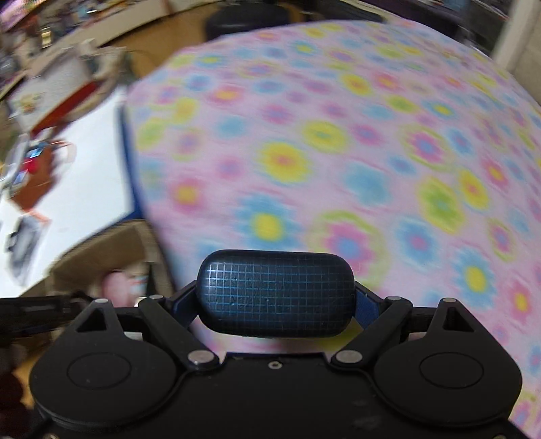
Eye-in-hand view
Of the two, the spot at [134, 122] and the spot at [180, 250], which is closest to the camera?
the spot at [180, 250]
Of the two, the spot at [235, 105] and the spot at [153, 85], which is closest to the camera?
the spot at [235, 105]
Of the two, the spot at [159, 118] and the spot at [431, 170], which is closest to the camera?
the spot at [431, 170]
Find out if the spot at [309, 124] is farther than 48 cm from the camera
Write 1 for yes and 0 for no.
0
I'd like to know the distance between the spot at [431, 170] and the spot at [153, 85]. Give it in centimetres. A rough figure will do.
50 cm
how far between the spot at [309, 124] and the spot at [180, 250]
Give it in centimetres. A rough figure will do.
22 cm
